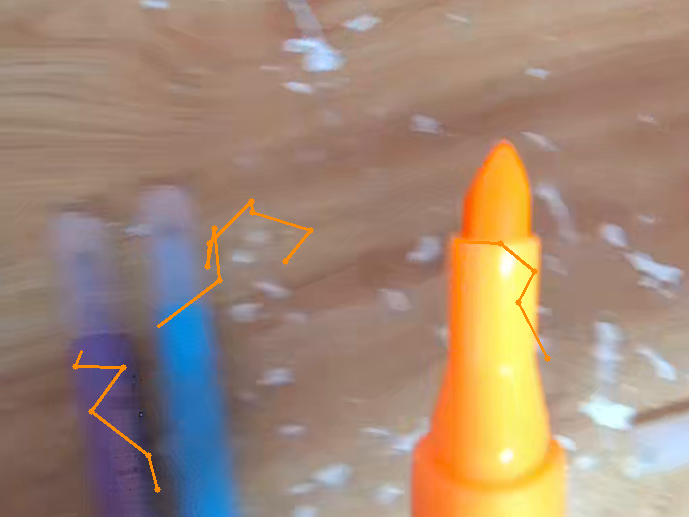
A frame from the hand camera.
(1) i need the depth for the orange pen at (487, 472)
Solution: 5.5 cm
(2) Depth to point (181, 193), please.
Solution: 23.4 cm
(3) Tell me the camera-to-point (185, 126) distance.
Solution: 24.3 cm
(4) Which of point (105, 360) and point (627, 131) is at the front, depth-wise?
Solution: point (105, 360)
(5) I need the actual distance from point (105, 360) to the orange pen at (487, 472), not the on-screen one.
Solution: 17.4 cm
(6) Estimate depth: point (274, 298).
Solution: 22.7 cm
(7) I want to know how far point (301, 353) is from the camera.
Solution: 22.2 cm
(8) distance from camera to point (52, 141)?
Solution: 23.9 cm
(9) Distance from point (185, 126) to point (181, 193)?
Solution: 2.4 cm
